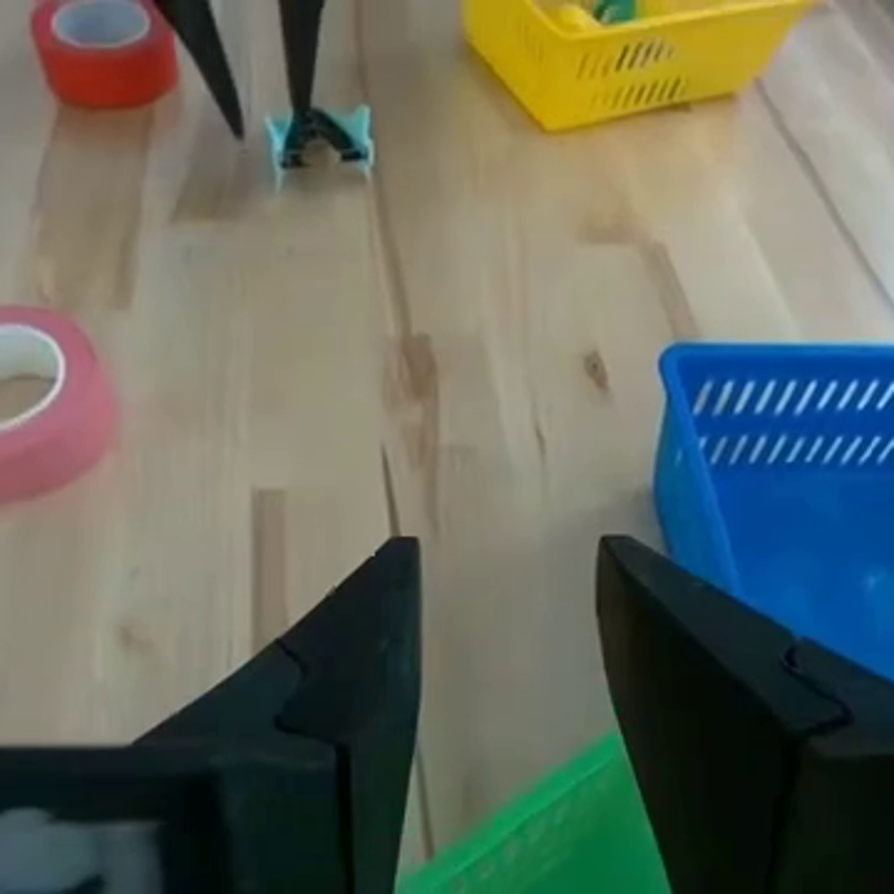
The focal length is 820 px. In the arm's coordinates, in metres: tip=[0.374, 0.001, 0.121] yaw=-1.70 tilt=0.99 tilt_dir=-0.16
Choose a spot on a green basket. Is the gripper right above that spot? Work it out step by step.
Green basket: at (567, 843)
Going straight down, the gripper lands at: (464, 806)
Gap right in the image ≈ 0.023 m
Gap up in the image ≈ -0.012 m
Image right, in the arm's axes = (cos(yaw), sin(yaw)) = (cos(-1.70), sin(-1.70)) = (-0.129, -0.992)
Image up, in the arm's axes = (-sin(yaw), cos(yaw)) = (0.992, -0.129)
Move = gap right * image right + gap up * image up = 0.023 * (-0.129, -0.992) + (-0.012) * (0.992, -0.129) = (-0.015, -0.021) m
New position = tip + move = (0.374, 0.001) + (-0.015, -0.021) = (0.359, -0.020) m
Length of the move = sqrt((-0.015)^2 + (-0.021)^2) = 0.026 m
Lined up (within 0.02 m)? 0.026 >= 0.02, so no
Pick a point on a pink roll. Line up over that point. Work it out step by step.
Pink roll: at (3, 460)
Going straight down, the gripper lands at: (464, 806)
Gap right in the image ≈ -0.137 m
Gap up in the image ≈ 0.087 m
Image right, in the arm's axes = (cos(yaw), sin(yaw)) = (cos(-1.70), sin(-1.70)) = (-0.129, -0.992)
Image up, in the arm's axes = (-sin(yaw), cos(yaw)) = (0.992, -0.129)
Move = gap right * image right + gap up * image up = -0.137 * (-0.129, -0.992) + 0.087 * (0.992, -0.129) = (0.104, 0.125) m
New position = tip + move = (0.374, 0.001) + (0.104, 0.125) = (0.478, 0.126) m
Length of the move = sqrt(0.104^2 + 0.125^2) = 0.163 m
Lined up before moving (within 0.02 m)? 0.163 >= 0.02, so no
